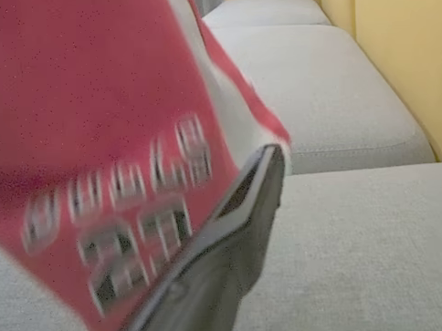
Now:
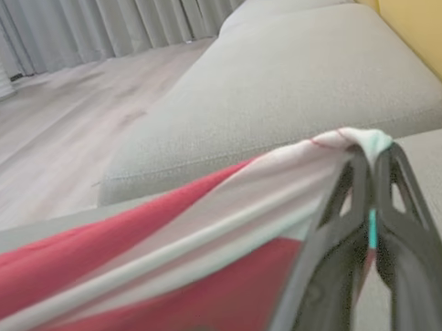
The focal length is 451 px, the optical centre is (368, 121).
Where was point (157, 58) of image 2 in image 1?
hidden
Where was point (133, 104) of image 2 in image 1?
hidden
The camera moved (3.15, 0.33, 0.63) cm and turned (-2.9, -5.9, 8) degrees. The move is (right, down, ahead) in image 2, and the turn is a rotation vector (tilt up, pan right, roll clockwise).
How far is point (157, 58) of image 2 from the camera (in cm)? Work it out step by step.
In image 1: hidden, so can't triangulate
Depth by eye ≈ 315.3 cm
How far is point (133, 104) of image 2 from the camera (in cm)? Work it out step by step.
In image 1: hidden, so can't triangulate
Depth by eye ≈ 219.8 cm
